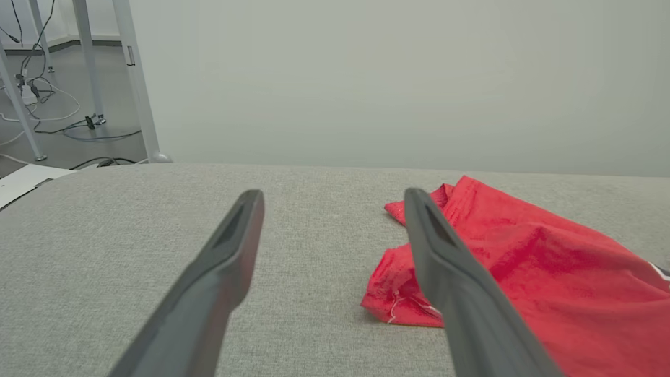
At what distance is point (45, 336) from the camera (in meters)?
0.227

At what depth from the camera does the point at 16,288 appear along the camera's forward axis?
0.261m

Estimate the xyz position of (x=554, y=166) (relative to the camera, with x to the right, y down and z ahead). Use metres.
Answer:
(0.439, -0.045, 0.715)

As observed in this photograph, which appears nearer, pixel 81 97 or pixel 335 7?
pixel 335 7

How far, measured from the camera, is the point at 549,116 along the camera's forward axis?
661 mm

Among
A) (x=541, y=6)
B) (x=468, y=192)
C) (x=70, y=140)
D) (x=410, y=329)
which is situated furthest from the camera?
(x=70, y=140)

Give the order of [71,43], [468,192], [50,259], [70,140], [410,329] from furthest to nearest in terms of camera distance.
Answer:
[71,43] > [70,140] > [468,192] > [50,259] > [410,329]

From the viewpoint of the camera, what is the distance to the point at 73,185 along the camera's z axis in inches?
15.95

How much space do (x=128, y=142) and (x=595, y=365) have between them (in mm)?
1491

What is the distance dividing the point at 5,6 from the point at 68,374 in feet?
9.962

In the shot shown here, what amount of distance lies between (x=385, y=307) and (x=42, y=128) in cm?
173.1

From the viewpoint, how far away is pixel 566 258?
25.9cm

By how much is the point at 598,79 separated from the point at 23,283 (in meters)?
0.845

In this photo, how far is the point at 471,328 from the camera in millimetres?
67

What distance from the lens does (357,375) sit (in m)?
0.219

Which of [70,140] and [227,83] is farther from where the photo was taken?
[70,140]

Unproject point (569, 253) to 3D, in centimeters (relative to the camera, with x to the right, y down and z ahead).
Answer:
(16.8, 4.6, 25.8)

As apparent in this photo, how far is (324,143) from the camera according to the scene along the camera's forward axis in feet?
2.281

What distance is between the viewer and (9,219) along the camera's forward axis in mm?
347

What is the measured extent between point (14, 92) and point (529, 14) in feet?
4.705

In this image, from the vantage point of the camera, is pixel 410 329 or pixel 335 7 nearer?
pixel 410 329

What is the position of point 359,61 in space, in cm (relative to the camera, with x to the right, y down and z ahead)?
(4.2, -22.3, 60.7)

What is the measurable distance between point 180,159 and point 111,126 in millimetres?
989
